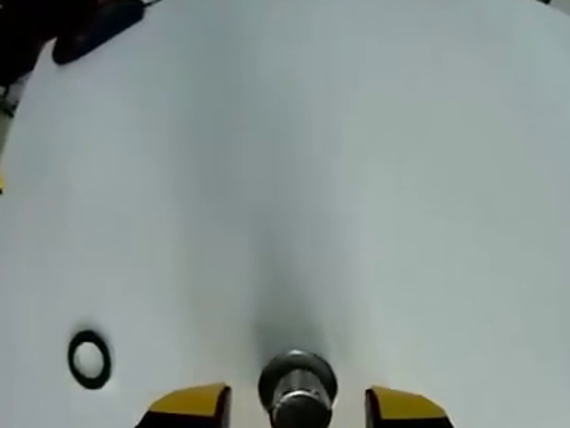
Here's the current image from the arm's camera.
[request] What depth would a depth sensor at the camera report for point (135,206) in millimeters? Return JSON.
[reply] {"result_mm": 178}
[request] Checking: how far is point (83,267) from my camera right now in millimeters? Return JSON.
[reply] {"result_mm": 165}
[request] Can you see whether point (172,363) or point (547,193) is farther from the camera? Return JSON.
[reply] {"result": "point (547,193)"}
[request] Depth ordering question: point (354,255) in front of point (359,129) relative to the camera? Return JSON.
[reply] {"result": true}
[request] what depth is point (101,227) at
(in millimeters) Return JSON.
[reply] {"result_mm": 174}
